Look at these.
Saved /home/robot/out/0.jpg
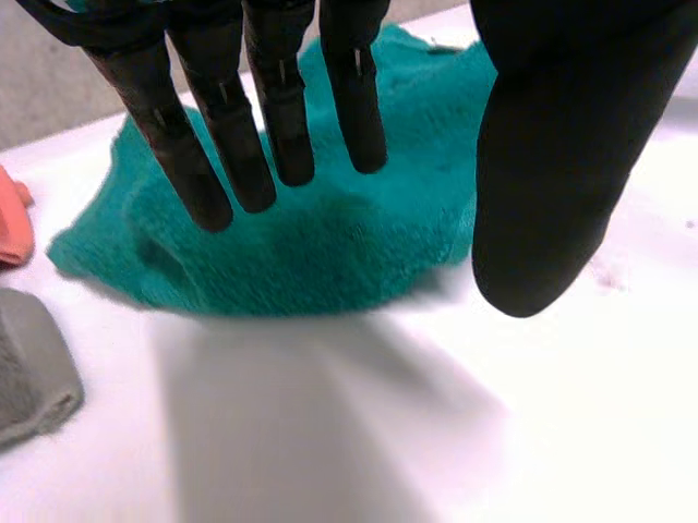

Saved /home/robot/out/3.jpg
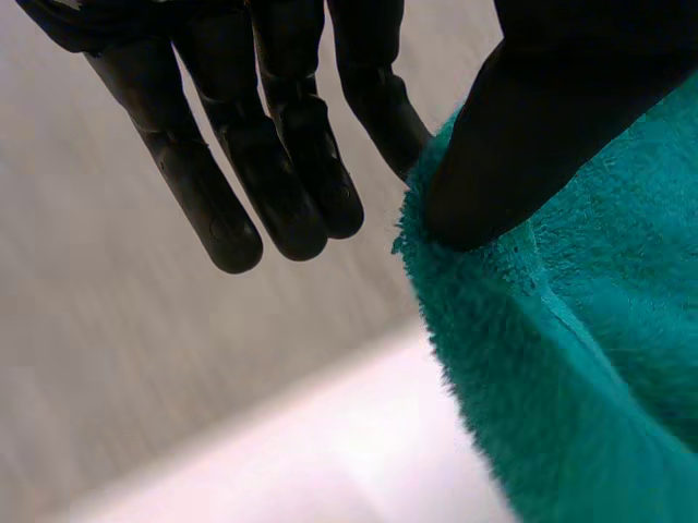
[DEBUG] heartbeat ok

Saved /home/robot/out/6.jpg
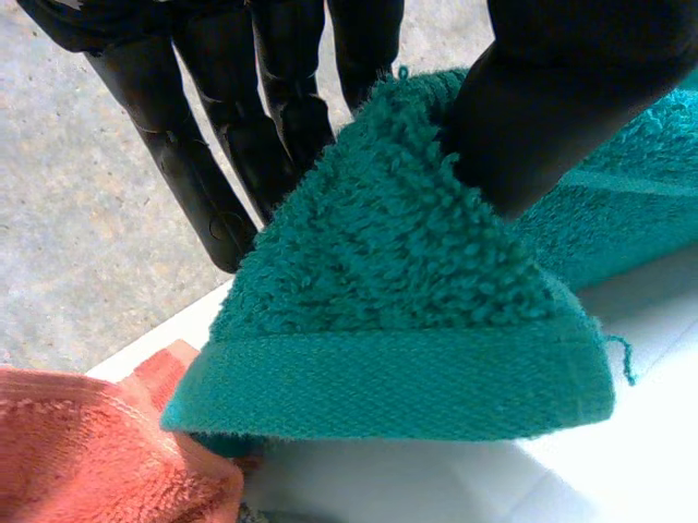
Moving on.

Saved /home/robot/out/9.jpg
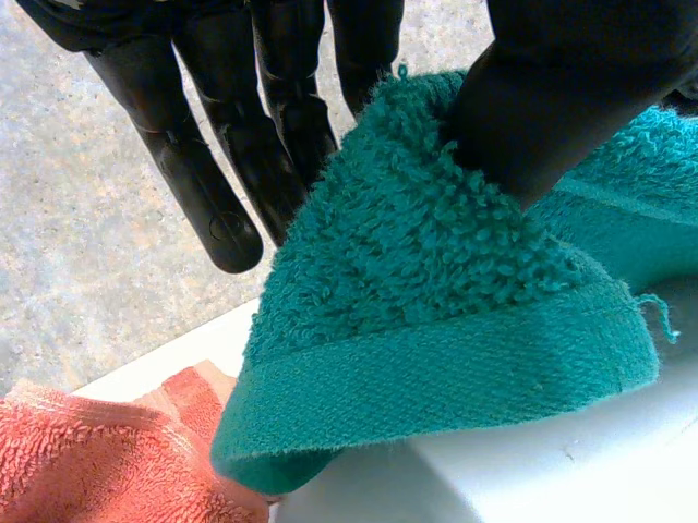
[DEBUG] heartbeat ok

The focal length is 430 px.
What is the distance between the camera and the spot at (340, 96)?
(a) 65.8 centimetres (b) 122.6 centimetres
(a) 65.8 centimetres
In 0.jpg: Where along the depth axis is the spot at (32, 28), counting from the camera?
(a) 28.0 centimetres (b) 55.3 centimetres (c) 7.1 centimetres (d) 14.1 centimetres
(b) 55.3 centimetres
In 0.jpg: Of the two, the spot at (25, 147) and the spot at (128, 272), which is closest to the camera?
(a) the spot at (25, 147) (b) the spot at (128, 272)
(b) the spot at (128, 272)
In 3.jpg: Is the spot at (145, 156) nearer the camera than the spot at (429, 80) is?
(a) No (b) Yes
(b) Yes
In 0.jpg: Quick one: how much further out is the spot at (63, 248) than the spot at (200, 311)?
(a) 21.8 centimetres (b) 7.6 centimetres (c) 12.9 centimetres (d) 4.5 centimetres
(d) 4.5 centimetres
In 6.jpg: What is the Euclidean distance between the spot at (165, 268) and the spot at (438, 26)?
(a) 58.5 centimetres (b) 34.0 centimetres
(a) 58.5 centimetres
